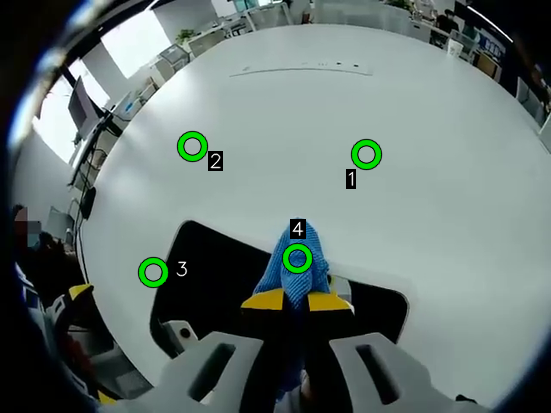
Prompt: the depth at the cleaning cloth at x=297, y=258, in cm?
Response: 10.5

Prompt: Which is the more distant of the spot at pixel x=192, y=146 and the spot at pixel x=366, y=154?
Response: spot at pixel x=192, y=146

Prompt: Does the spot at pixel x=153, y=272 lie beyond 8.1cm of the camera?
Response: yes

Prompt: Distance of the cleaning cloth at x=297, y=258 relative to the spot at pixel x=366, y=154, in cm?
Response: 12.9

